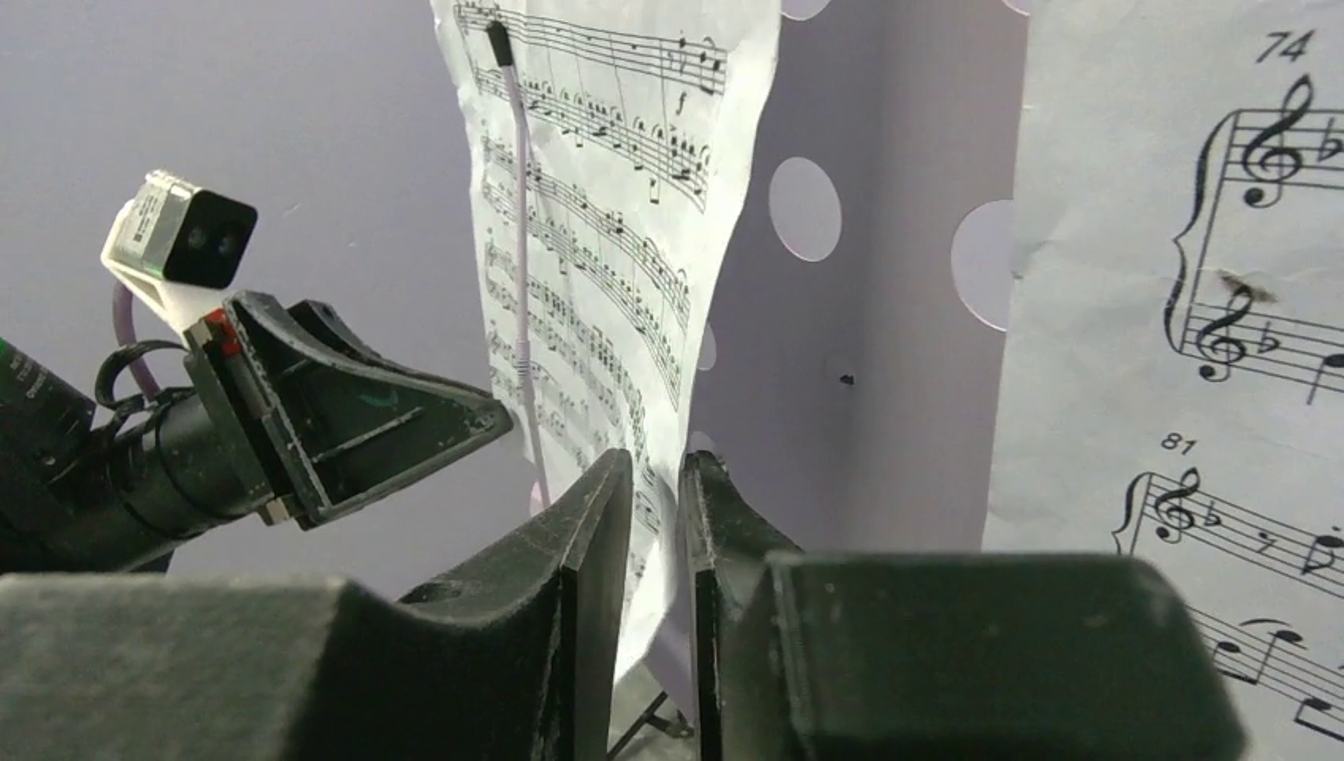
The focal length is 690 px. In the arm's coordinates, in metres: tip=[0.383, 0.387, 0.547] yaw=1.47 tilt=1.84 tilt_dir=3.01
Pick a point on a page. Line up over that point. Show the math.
Page: at (645, 75)
Going straight down, the gripper lands at: (658, 463)
Error right in the image ≈ 0.006 m
Error up in the image ≈ 0.028 m
Image right, in the arm's axes = (cos(yaw), sin(yaw)) = (cos(1.47), sin(1.47)) = (0.101, 0.995)
Image up, in the arm's axes = (-sin(yaw), cos(yaw)) = (-0.995, 0.101)
Move = error right × image right + error up × image up = 0.006 × (0.101, 0.995) + 0.028 × (-0.995, 0.101) = (-0.027, 0.009) m
New position = tip + move = (0.383, 0.387) + (-0.027, 0.009) = (0.356, 0.396) m
Length of the move = √((-0.027)² + 0.009²) = 0.028 m
Lined up to begin with (within 0.02 m)? 0.028 ≥ 0.02, so no
